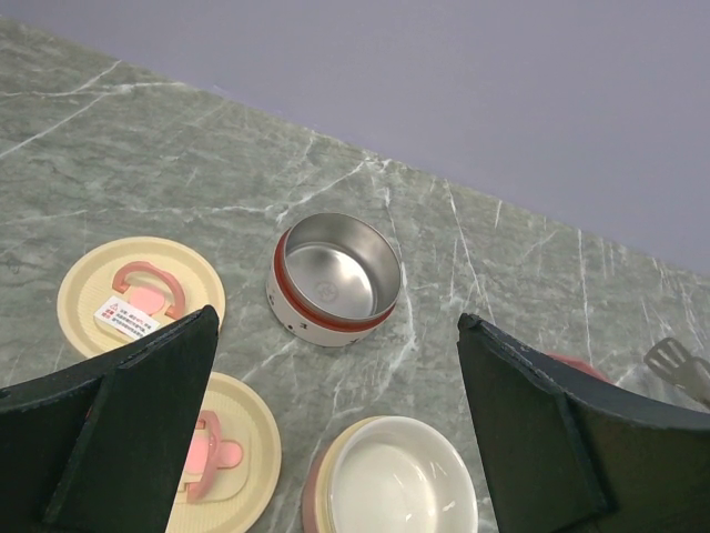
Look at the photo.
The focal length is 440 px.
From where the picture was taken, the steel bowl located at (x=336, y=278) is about 421 mm away.
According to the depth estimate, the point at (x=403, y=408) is 384 mm from the camera.
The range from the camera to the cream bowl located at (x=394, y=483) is 331 mm.
